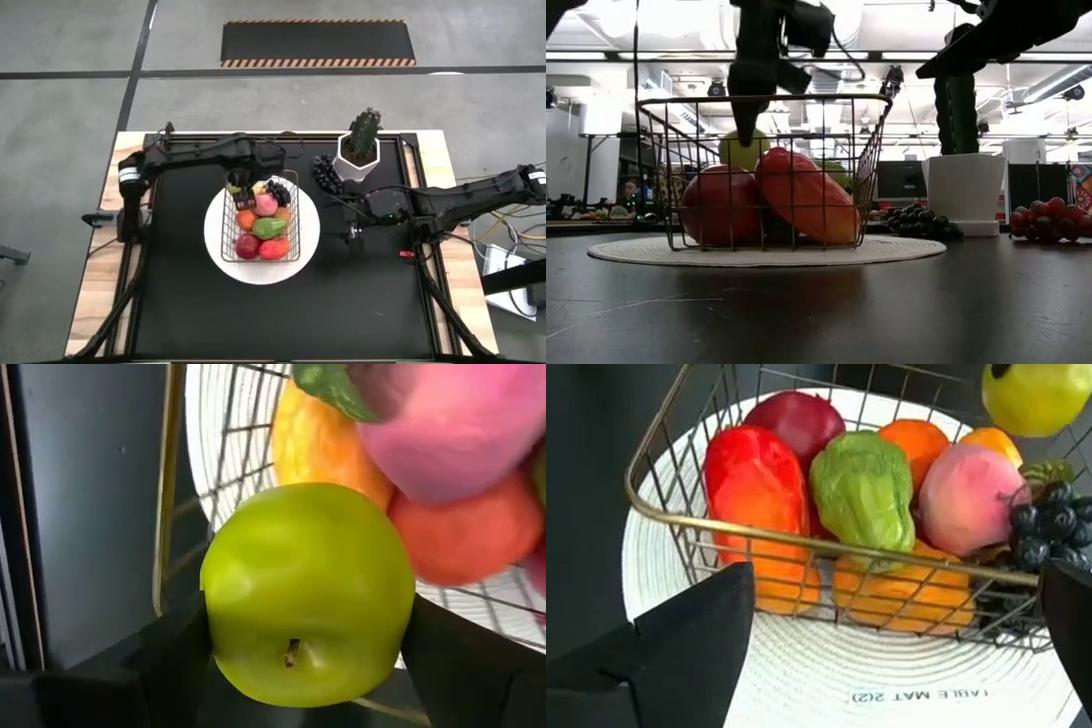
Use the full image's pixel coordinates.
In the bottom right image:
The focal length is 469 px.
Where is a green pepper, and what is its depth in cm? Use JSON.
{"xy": [861, 492], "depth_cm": 26.5}
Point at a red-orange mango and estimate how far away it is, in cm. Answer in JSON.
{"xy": [754, 510], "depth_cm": 26.6}
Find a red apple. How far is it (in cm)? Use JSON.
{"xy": [793, 422], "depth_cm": 32.3}
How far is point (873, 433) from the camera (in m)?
0.303
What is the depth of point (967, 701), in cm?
29.3
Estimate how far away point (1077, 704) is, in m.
0.306
